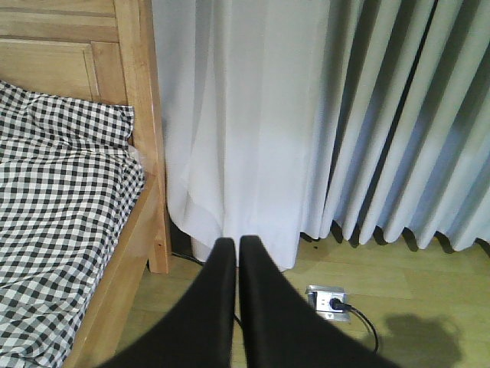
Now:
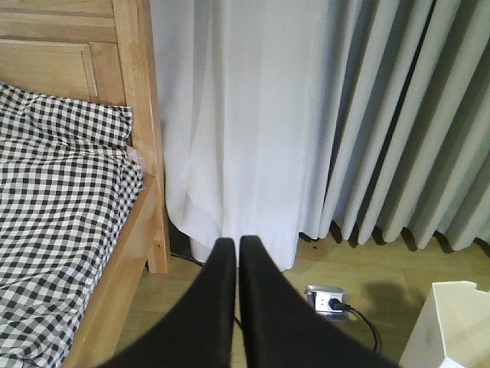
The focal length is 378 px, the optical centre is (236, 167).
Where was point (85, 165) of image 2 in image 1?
[86, 165]
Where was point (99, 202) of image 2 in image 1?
[100, 202]
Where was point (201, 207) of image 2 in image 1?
[202, 207]
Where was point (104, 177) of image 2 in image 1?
[105, 176]
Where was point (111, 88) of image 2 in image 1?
[112, 87]
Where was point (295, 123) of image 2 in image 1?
[297, 123]
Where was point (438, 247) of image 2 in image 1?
[439, 247]
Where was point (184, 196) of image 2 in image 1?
[185, 196]
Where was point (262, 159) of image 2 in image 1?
[264, 159]
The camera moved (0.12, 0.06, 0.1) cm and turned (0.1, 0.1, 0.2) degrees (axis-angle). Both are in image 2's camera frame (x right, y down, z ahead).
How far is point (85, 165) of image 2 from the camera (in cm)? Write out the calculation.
Match in image 1: (86, 165)
Lens distortion: small
Corrected for the turn = (86, 165) rotated by (-0.1, -0.1, -0.2) degrees = (85, 166)
Disparity in y = 166 - 165 = 1 px, too small to triangulate
Depth: about 79.0 cm
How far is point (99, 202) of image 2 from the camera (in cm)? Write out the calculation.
Match in image 1: (100, 202)
Lens distortion: small
Corrected for the turn = (100, 202) rotated by (-0.1, -0.1, -0.2) degrees = (99, 203)
Disparity in y = 203 - 202 = 1 px, too small to triangulate
Depth: about 73.7 cm
